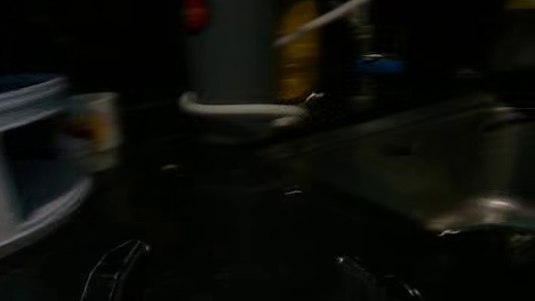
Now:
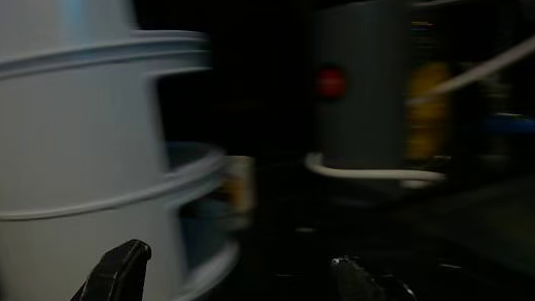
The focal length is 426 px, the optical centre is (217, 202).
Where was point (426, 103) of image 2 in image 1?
[296, 40]
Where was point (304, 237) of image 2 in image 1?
[166, 173]
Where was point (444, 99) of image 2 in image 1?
[314, 37]
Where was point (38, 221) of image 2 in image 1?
out of view
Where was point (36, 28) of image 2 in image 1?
out of view
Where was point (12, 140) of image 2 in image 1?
out of view
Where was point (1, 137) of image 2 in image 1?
out of view
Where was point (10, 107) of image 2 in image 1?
out of view
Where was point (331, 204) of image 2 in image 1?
[202, 143]
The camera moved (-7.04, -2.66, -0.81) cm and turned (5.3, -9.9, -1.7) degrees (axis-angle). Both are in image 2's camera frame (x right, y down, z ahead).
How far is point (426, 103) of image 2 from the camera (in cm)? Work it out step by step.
Same point in image 1: (296, 40)
Lens distortion: small
Corrected for the turn = (296, 40) rotated by (-5.3, 9.9, 1.7) degrees = (376, 81)
Shift in x = 376 − 426 = -50 px
Pixels from centre = 376 − 217 = 159 px
Depth = (focal length × move right − pixels from centre × move ahead) ÷ shift = (426 × (-7.04) − 159 × (-0.81)) ÷ (-50) = (-2999.04 − (-128.79)) ÷ (-50) = -2870.25 ÷ (-50) = 57.4 cm
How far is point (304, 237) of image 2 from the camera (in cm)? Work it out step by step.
Same point in image 1: (166, 173)
Lens distortion: small
Corrected for the turn = (166, 173) rotated by (-5.3, 9.9, 1.7) degrees = (240, 212)
Shift in x = 240 − 304 = -64 px
Pixels from centre = 240 − 217 = 23 px
Depth = (focal length × move right − pixels from centre × move ahead) ÷ shift = (426 × (-7.04) − 23 × (-0.81)) ÷ (-64) = (-2999.04 − (-18.63)) ÷ (-64) = -2980.41 ÷ (-64) = 46.6 cm
